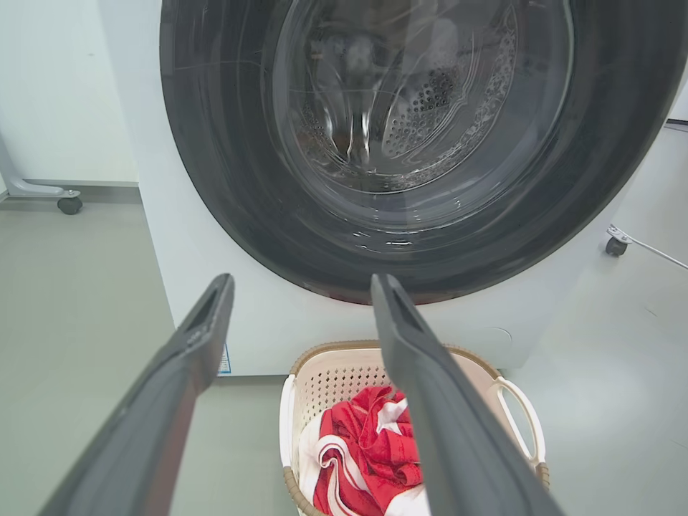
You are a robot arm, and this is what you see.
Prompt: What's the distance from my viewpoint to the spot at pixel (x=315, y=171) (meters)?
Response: 0.406

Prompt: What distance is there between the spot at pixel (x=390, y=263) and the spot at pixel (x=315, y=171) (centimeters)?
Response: 14.2

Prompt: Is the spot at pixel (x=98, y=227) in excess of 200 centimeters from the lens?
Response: No

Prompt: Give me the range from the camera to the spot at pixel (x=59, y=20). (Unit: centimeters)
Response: 75.1

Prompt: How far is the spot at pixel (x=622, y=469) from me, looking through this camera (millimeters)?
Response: 581

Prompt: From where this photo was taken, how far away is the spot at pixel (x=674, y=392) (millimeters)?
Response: 750

